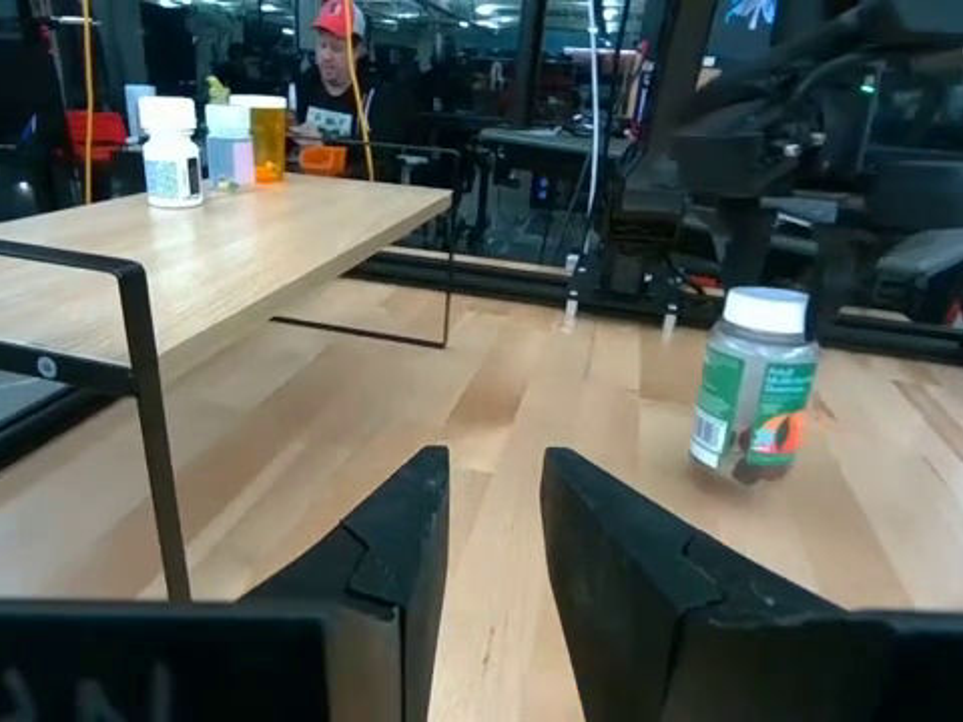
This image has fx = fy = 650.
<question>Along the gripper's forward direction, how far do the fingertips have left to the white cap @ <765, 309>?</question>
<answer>11.2 in</answer>
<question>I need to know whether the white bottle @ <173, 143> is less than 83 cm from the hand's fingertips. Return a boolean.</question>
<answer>True</answer>
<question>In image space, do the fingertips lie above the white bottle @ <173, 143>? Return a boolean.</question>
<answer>False</answer>
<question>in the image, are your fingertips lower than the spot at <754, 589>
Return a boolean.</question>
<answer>False</answer>
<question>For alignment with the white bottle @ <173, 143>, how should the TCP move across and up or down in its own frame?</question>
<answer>Left 7.5 in / up 1.9 in</answer>
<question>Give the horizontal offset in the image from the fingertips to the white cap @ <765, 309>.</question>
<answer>Right 7.3 in</answer>
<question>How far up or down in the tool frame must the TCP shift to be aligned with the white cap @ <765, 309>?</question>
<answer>Down 1.8 in</answer>
